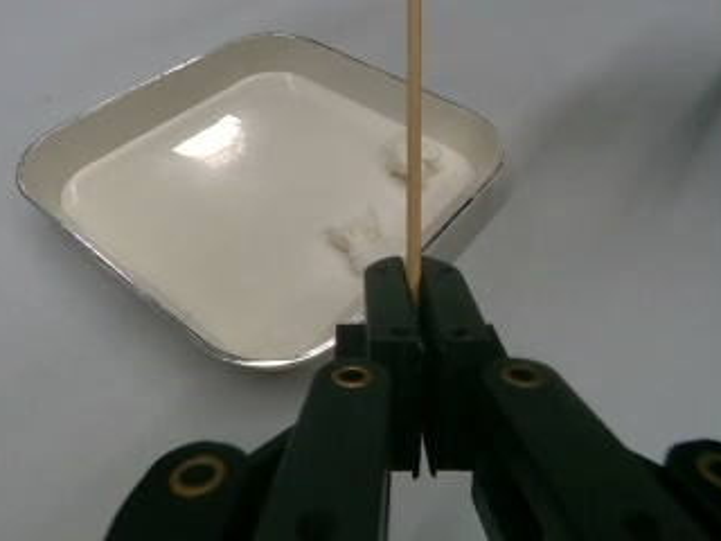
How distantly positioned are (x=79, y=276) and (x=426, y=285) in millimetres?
136

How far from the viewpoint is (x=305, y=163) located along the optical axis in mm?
210

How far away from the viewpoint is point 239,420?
0.141 m

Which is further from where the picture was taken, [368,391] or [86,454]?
[86,454]

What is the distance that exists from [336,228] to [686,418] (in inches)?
5.05

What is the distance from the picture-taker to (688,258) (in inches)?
7.45

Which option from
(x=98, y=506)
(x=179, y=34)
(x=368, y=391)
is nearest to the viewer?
(x=368, y=391)

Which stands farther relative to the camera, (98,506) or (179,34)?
(179,34)

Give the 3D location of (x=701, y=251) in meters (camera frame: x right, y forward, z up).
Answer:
(0.134, 0.192, 0.008)

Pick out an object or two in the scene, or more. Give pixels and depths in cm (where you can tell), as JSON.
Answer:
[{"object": "white tray", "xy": [107, 120], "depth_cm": 20.3}, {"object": "thin wooden skewer", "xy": [411, 125]}]

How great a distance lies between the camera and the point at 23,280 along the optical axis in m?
0.168

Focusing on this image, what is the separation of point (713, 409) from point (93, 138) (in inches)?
9.70

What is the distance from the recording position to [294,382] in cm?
15.0

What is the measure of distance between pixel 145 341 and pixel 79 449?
0.036 m

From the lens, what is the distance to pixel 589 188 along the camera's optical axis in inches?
8.36

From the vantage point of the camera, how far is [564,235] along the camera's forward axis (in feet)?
0.635

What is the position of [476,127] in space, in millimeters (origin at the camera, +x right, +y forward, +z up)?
(50, 209, 61)

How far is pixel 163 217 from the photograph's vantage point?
18.8cm
